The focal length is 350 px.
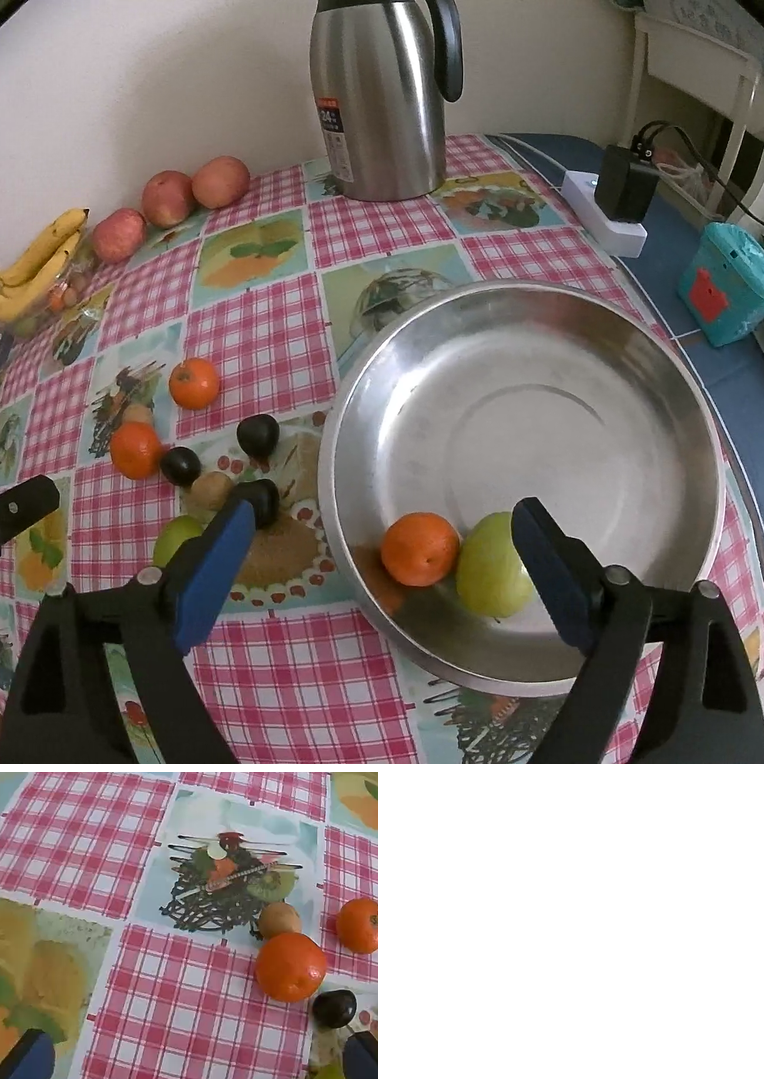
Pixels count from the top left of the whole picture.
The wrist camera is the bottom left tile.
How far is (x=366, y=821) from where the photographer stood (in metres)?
0.27

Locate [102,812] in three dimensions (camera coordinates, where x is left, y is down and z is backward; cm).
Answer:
(6.4, -8.4, -24.7)

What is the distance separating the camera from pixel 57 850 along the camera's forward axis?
0.760ft

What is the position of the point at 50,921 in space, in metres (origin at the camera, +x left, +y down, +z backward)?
(0.087, -0.003, -0.211)

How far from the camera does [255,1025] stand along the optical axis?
0.20 m

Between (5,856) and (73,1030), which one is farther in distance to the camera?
(5,856)

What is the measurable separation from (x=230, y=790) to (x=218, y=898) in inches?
3.88

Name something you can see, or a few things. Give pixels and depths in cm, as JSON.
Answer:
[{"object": "checked bench", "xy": [132, 984], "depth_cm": 20.0}]

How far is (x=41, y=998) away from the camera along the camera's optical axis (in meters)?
0.19

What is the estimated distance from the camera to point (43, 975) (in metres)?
0.20

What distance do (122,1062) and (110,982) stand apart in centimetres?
4.7

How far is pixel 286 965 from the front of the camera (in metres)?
0.18

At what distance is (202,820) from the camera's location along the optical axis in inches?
9.88

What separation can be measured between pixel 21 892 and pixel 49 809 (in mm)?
72

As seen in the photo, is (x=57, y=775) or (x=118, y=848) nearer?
(x=118, y=848)

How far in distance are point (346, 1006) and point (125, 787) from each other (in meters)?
0.22

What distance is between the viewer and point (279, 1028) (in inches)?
7.74
